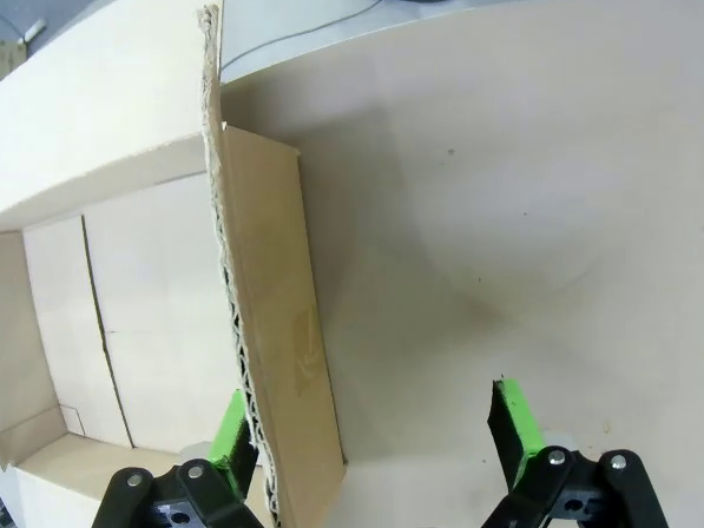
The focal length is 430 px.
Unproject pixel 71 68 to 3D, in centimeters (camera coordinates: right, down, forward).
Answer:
(-19.0, -13.3, 22.3)

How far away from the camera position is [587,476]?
8.8cm

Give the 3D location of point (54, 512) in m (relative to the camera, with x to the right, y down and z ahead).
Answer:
(-0.296, 0.242, 0.295)

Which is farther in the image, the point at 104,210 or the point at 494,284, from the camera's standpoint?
the point at 104,210

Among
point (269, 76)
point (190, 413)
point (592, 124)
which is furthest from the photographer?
point (190, 413)

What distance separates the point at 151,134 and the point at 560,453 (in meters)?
0.232

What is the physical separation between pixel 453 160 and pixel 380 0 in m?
1.054

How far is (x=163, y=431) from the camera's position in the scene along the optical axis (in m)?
0.354

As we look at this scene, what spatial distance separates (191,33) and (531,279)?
0.817 ft

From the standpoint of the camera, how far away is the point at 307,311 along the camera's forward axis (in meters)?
0.276

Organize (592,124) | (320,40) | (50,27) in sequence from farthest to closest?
1. (50,27)
2. (320,40)
3. (592,124)

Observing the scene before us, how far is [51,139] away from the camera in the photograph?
9.33 inches

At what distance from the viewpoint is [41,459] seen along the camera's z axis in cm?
33.3

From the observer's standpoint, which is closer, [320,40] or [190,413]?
[190,413]

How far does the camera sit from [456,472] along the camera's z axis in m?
0.294

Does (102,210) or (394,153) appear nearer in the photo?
(394,153)

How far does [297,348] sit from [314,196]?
0.107 meters

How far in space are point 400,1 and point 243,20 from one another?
503 millimetres

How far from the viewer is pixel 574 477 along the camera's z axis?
88 mm

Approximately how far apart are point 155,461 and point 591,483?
38.2cm

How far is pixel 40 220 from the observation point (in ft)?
1.166

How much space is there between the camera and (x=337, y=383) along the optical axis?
30.7cm

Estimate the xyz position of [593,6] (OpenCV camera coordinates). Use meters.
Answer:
(0.169, -0.183, 0.228)
